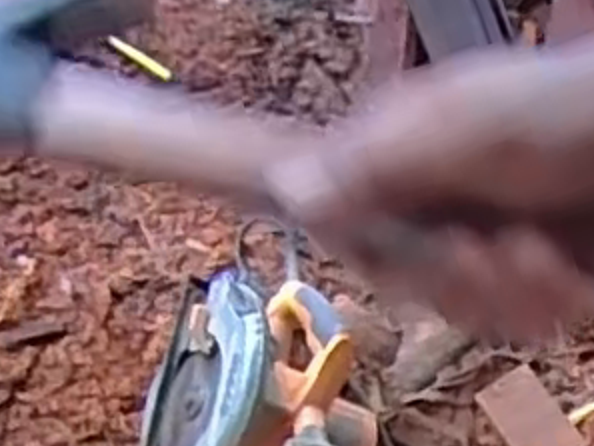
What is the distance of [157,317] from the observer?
140.1 centimetres

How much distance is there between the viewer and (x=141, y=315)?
1399 mm

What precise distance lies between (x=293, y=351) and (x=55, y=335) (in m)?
0.27

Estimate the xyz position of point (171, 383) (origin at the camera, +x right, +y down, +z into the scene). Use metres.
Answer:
(-0.138, 0.177, 1.341)

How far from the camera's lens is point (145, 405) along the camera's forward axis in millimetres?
1393

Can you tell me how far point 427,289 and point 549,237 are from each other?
0.128 ft

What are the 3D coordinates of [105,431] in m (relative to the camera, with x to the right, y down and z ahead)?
(-0.214, 0.233, 1.372)

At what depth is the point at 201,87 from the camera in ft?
5.06

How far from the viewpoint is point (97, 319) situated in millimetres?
1399

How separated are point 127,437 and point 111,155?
1.03 meters

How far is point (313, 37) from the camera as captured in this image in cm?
161.8

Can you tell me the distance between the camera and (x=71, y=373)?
137.6cm

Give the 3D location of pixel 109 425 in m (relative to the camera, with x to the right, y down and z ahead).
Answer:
(-0.210, 0.227, 1.376)

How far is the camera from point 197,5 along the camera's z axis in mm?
1627

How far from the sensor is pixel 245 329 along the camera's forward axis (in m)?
1.23
